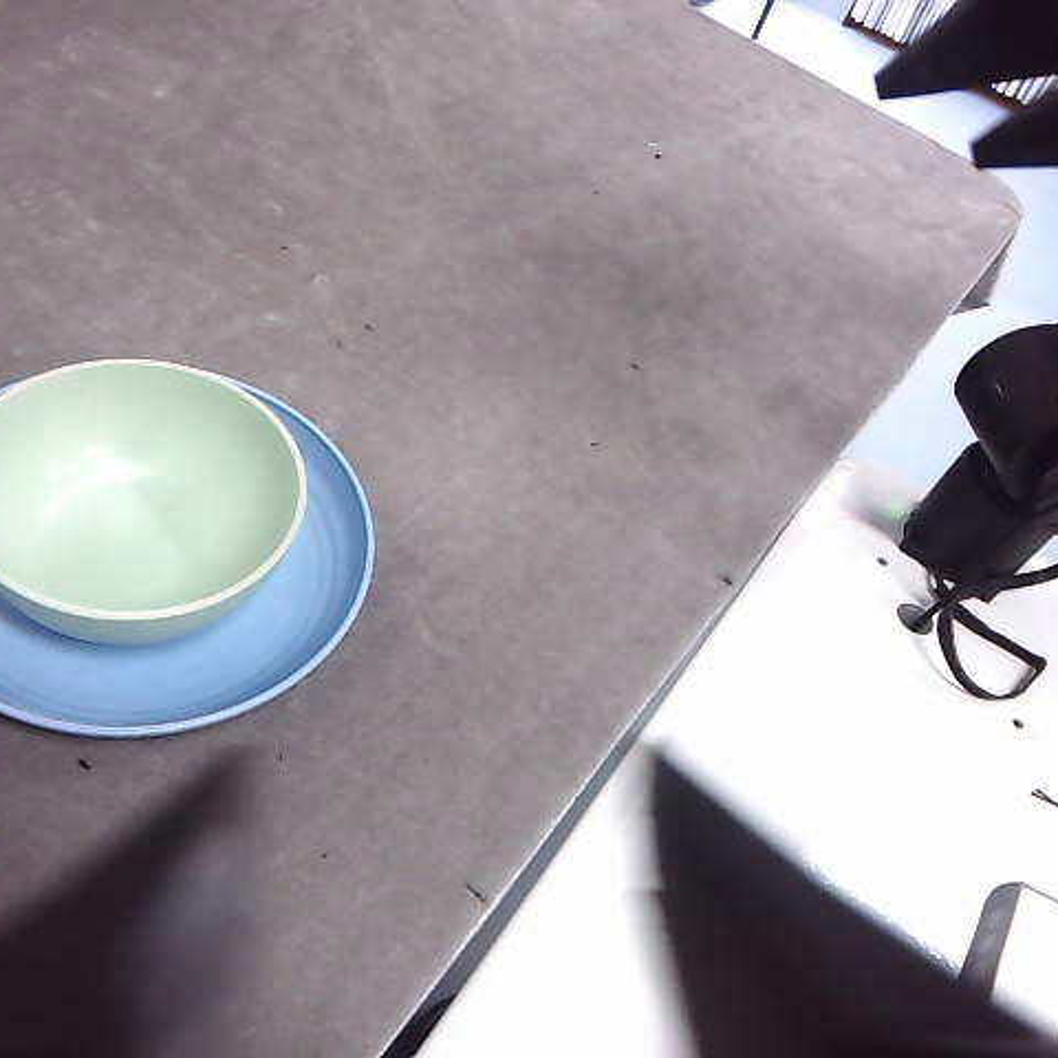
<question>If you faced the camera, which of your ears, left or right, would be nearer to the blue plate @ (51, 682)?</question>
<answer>Right</answer>
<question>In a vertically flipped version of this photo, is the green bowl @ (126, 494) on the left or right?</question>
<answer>Left</answer>
